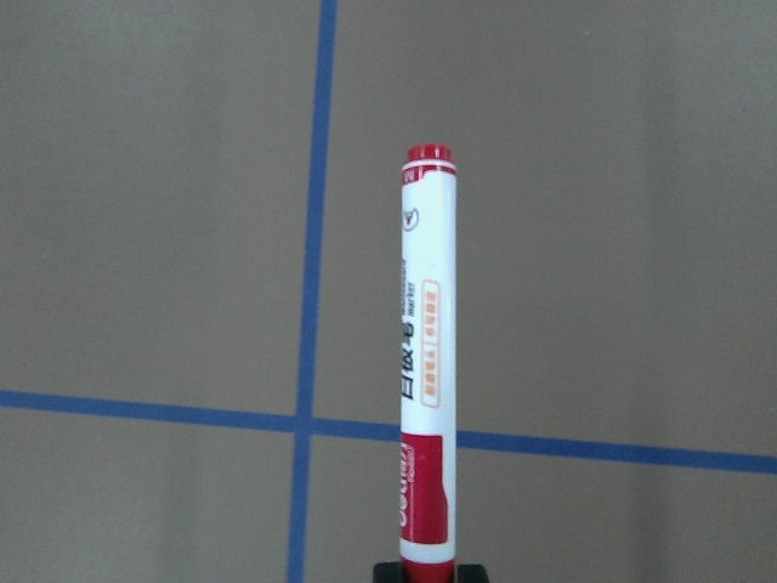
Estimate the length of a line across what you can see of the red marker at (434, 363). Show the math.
Real span ~ 1.3 cm
Edges: (401, 363), (454, 363)
Span in the image = 454 - 401 = 53 px
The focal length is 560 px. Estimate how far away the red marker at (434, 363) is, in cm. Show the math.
Depth = focal length * real span / span in the image = 560 * 1.3 / 53 = 13.7 cm
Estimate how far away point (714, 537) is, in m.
0.312
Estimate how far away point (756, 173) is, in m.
0.317
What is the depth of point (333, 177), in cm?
33.4
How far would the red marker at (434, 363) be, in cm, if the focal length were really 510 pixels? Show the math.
Depth = focal length * real span / span in the image = 510 * 1.3 / 53 = 12.5 cm
